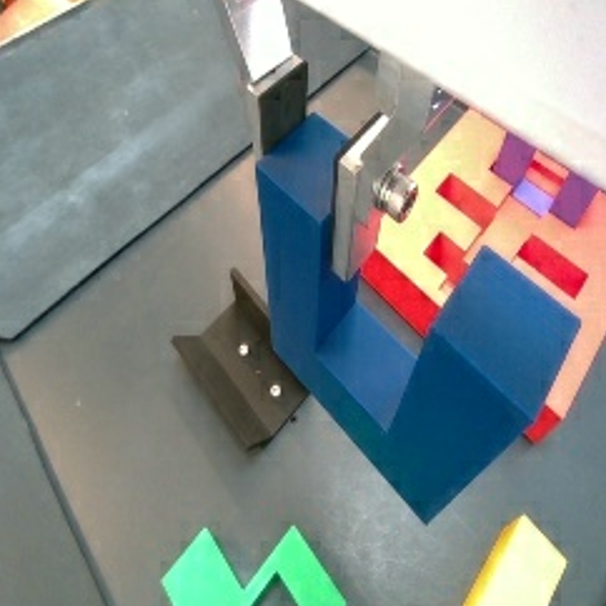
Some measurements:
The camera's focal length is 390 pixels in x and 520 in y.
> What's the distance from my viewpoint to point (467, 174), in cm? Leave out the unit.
46.5
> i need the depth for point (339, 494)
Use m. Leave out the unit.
0.365
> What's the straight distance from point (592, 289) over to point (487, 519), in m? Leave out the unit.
0.204
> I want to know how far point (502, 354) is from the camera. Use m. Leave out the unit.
0.103
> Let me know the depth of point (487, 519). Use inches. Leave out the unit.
14.0
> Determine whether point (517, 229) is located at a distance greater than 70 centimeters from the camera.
No.
